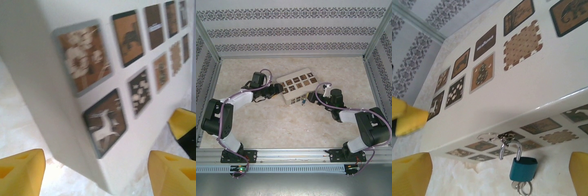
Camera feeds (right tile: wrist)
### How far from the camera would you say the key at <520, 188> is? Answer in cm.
17.6 centimetres

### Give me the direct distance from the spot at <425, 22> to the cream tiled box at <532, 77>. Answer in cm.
80.5 centimetres

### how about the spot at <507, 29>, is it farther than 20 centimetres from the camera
No

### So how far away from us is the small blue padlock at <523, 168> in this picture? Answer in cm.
15.5 centimetres

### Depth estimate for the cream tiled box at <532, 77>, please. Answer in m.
0.113 metres

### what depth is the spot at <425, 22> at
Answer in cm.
76.6 centimetres

